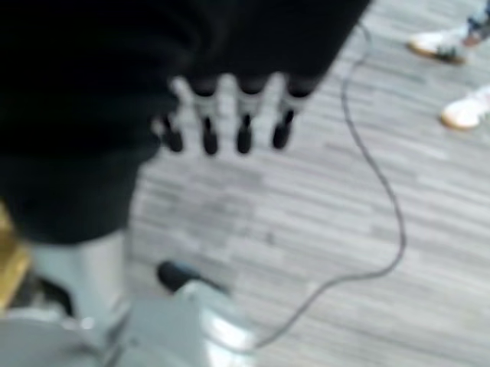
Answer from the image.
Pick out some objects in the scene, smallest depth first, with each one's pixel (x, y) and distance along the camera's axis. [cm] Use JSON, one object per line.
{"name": "white sneaker", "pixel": [466, 113], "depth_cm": 84.6}
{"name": "white sneaker", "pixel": [447, 46], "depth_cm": 99.0}

